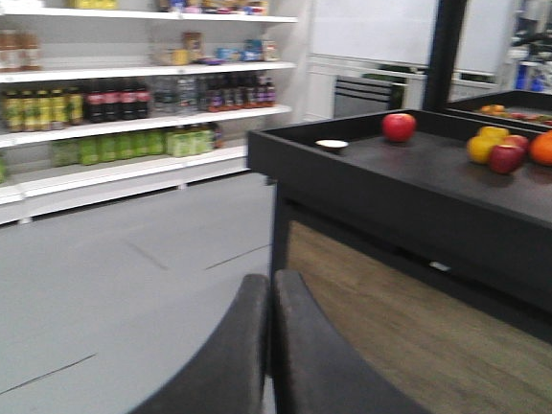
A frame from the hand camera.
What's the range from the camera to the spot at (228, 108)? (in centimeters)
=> 312.2
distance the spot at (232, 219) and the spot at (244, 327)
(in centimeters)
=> 246.5
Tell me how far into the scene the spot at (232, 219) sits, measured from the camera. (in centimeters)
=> 254.9
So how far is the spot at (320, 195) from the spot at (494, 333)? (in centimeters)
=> 43.1
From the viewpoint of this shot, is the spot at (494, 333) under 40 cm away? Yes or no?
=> no
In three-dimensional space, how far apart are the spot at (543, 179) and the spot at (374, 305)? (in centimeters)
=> 52.5
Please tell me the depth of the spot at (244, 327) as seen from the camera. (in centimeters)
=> 9.5
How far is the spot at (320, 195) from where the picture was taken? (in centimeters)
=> 106.3
